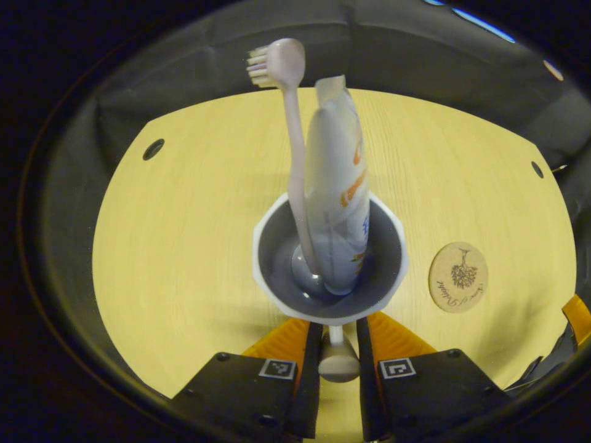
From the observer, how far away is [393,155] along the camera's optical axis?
247 mm

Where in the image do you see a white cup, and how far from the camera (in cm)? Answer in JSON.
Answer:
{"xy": [276, 256], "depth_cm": 12.2}

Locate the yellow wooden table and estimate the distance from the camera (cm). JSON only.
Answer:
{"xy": [185, 246], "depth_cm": 22.1}

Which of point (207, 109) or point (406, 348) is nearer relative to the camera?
point (406, 348)

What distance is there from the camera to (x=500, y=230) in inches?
6.92

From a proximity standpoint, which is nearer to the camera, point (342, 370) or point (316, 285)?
point (342, 370)

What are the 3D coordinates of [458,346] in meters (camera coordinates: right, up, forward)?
(0.194, -0.184, 0.134)

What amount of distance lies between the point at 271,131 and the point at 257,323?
29.2cm

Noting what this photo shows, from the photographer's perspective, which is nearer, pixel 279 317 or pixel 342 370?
pixel 342 370

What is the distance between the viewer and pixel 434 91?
30.3 cm

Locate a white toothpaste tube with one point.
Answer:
(339,184)

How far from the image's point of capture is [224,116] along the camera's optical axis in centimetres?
30.8

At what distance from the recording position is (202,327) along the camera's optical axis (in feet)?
0.60

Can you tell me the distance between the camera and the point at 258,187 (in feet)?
0.79

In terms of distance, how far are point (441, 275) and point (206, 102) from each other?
0.57 meters

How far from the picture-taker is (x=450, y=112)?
10.66 inches

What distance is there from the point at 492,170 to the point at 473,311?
0.962 feet

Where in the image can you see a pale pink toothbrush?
(297, 156)

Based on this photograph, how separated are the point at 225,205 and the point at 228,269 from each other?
88 mm

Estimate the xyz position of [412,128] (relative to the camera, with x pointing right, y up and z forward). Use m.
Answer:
(0.194, 0.189, 0.262)

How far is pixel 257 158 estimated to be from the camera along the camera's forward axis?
0.26 meters

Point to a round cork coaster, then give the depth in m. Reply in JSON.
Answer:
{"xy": [458, 277], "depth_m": 0.169}
